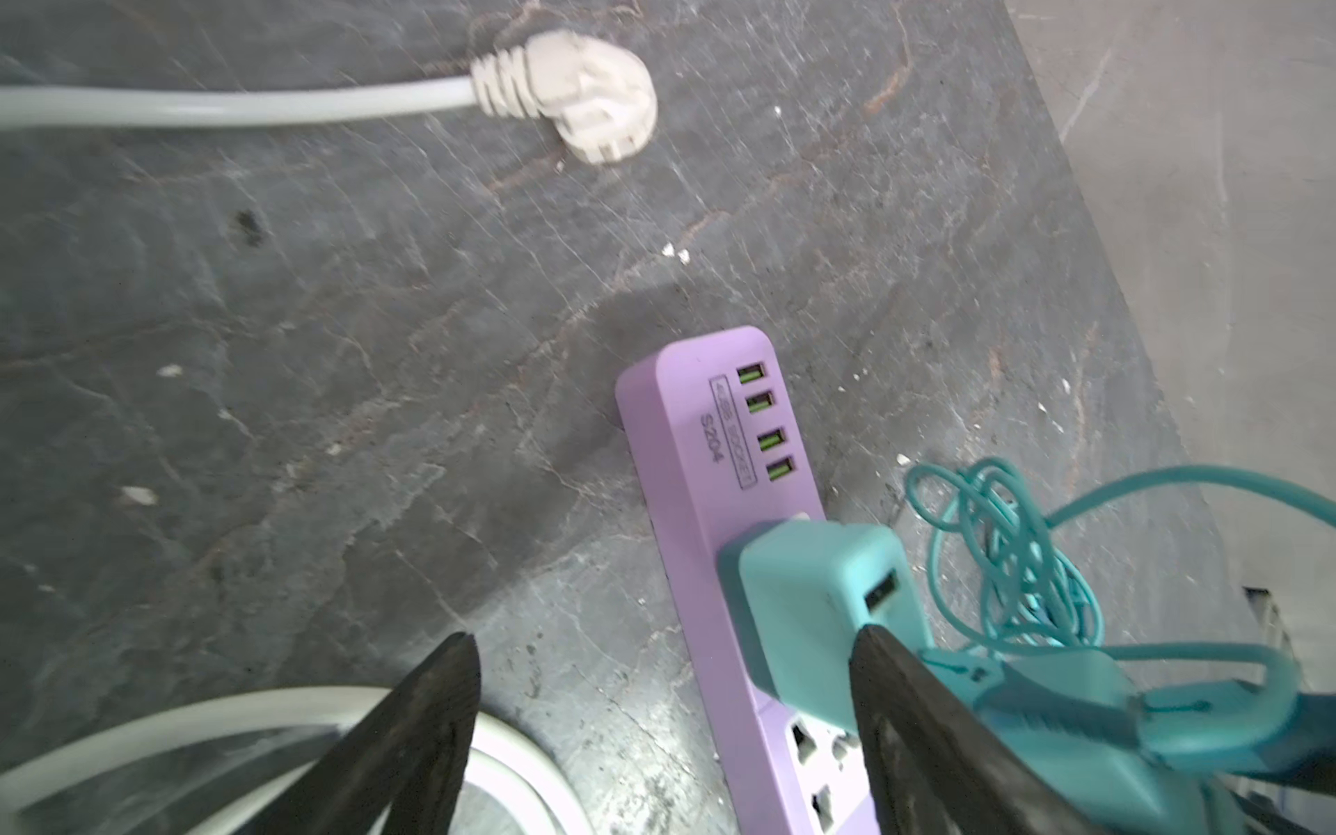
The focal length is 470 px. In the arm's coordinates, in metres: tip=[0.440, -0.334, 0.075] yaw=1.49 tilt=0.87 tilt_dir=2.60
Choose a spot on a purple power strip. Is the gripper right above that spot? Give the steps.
Purple power strip: pixel (712, 463)
Where the gripper would land: (576, 624)
Gap right in the image ≈ 0.032 m
Gap up in the image ≈ 0.044 m
Image right, in the arm's axes = (cos(yaw), sin(yaw)) = (cos(1.49), sin(1.49)) = (0.081, 0.997)
Image up, in the arm's axes = (-sin(yaw), cos(yaw)) = (-0.997, 0.081)
Move = gap right · image right + gap up · image up = 0.032 · (0.081, 0.997) + 0.044 · (-0.997, 0.081) = (-0.041, 0.035) m
New position = tip + move = (0.440, -0.334) + (-0.041, 0.035) = (0.399, -0.299) m
Length of the move = √((-0.041)² + 0.035²) = 0.054 m
Lined up (within 0.02 m)? 0.054 ≥ 0.02, so no
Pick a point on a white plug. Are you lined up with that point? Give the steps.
White plug: pixel (578, 94)
Where the gripper would land: (576, 624)
Gap right in the image ≈ -0.019 m
Gap up in the image ≈ 0.142 m
Image right, in the arm's axes = (cos(yaw), sin(yaw)) = (cos(1.49), sin(1.49)) = (0.081, 0.997)
Image up, in the arm's axes = (-sin(yaw), cos(yaw)) = (-0.997, 0.081)
Move = gap right · image right + gap up · image up = -0.019 · (0.081, 0.997) + 0.142 · (-0.997, 0.081) = (-0.143, -0.007) m
New position = tip + move = (0.440, -0.334) + (-0.143, -0.007) = (0.297, -0.341) m
Length of the move = √((-0.143)² + (-0.007)²) = 0.143 m
Lined up (within 0.02 m)? 0.143 ≥ 0.02, so no
